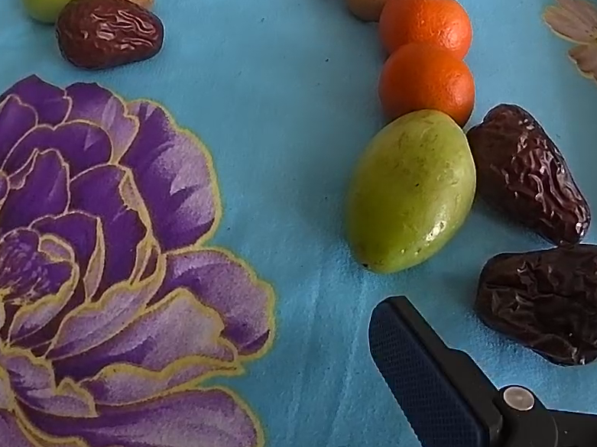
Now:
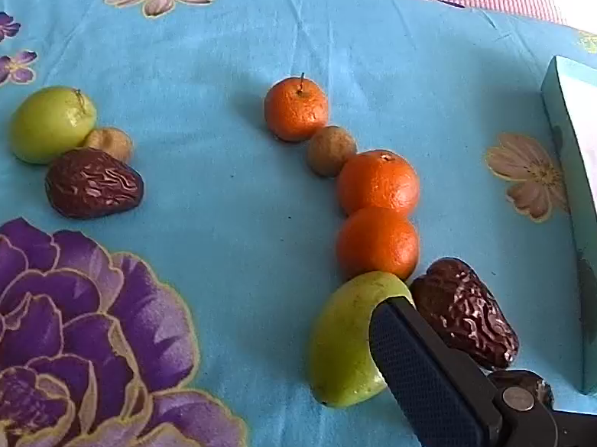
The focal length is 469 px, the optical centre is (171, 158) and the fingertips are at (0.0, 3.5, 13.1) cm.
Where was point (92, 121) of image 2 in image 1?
out of view
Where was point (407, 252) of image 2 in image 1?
[460, 92]
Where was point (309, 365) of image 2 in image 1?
[348, 221]
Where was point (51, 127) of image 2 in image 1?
out of view
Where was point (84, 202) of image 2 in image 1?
[96, 47]
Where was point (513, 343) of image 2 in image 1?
[584, 213]
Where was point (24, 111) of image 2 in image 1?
out of view
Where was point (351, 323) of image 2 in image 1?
[396, 165]
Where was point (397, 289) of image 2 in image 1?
[450, 132]
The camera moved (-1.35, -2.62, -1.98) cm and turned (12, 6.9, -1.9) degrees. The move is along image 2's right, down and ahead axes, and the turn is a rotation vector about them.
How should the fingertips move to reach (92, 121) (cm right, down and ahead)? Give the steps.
In image 1: out of view, so can't triangulate
Depth by eye ≈ 24.0 cm
Right of the camera = (x − centre x) × depth ÷ focal length = (92 − 171) × 24.0 ÷ 469 = -4.0 cm
Down from the camera = (y − centre y) × depth ÷ focal length = (121 − 158) × 24.0 ÷ 469 = -1.9 cm
Offset = (right, down, depth) − fingertips = (-4.0, -1.9, 24.0) − (0.0, 3.5, 13.1) = (-4.0, -5.4, 10.9) cm
If I closed now, would that point be between the fingertips? no
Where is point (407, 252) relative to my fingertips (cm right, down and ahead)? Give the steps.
In image 1: (460, 92)
Lens distortion: too large to triangulate
Depth by eye ≈ 16.5 cm
Right of the camera ≈ 9.2 cm
Down from the camera ≈ 3.7 cm
Offset = (right, down, depth) − fingertips = (9.2, 3.7, 16.5) − (0.0, 3.5, 13.1) = (9.2, 0.2, 3.4) cm
If I closed now, would that point be between the fingertips? no
